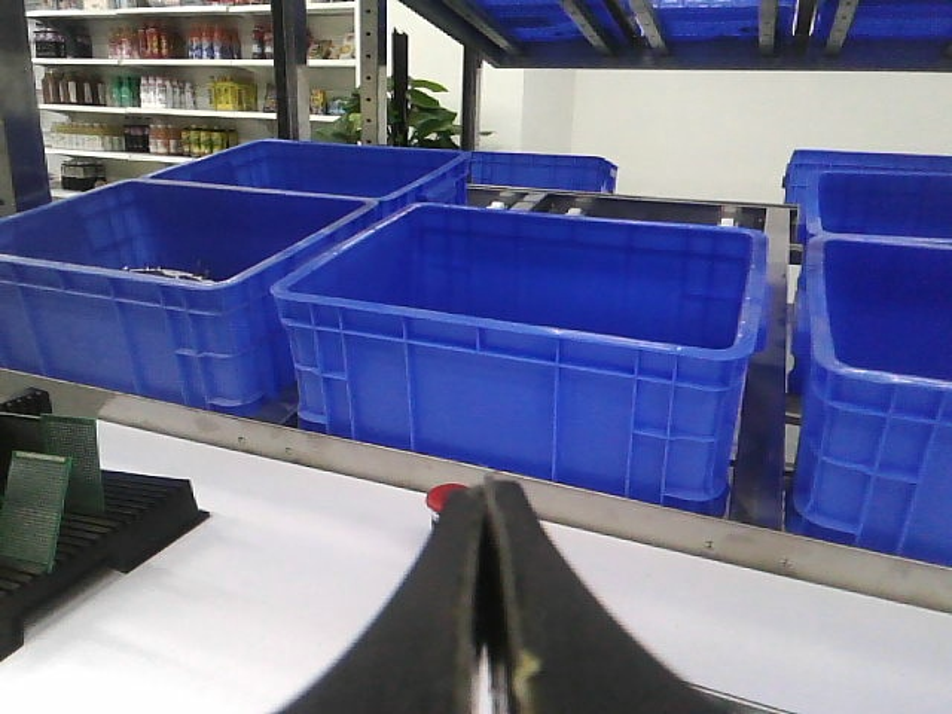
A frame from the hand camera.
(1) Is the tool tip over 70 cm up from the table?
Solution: No.
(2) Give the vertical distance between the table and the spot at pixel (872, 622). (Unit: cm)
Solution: 0.0 cm.
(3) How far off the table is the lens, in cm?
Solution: 35.3 cm.
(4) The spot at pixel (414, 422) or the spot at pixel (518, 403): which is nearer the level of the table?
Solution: The spot at pixel (414, 422).
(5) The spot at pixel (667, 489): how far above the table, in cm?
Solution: 4.8 cm.
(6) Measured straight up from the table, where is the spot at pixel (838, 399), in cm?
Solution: 15.3 cm.
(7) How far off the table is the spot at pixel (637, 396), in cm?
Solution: 13.2 cm.
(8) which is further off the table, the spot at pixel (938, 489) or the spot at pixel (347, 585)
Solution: The spot at pixel (938, 489).
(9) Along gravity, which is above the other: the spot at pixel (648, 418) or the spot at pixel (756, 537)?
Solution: The spot at pixel (648, 418).
